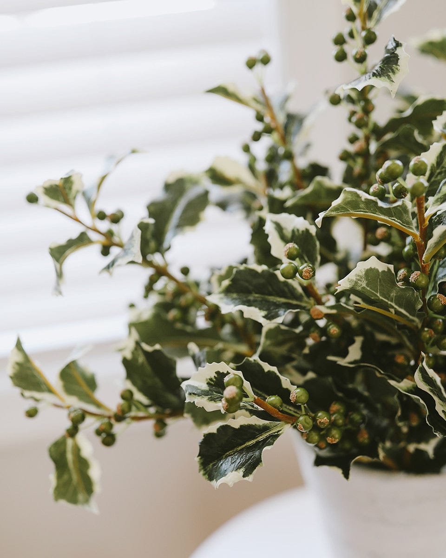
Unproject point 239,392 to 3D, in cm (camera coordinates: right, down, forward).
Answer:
(1, 6, 30)

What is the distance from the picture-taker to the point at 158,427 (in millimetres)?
442

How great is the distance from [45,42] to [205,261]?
0.40 metres

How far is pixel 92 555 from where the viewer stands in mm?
867

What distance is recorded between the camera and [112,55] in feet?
2.57

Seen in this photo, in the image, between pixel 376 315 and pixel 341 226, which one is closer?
pixel 376 315

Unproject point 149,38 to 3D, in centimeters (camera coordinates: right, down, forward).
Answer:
(-10, -34, 78)

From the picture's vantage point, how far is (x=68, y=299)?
902 mm

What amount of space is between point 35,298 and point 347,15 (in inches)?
26.7

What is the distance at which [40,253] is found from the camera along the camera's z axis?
85cm

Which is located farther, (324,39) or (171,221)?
(324,39)

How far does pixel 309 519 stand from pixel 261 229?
43 cm

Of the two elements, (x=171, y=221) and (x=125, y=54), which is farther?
(x=125, y=54)

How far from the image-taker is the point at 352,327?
1.36 ft

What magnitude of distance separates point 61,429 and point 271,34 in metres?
0.68

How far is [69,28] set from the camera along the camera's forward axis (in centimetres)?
76

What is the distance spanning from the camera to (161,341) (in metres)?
0.50

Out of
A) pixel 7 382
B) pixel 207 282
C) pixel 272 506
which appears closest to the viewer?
pixel 207 282

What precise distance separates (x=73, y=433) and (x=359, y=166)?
1.03ft

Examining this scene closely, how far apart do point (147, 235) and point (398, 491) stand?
0.93 ft

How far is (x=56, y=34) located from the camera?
76 cm

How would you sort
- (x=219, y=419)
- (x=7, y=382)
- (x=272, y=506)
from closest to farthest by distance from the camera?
(x=219, y=419) → (x=272, y=506) → (x=7, y=382)

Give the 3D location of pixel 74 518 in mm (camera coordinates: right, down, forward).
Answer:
(-233, 374, 856)
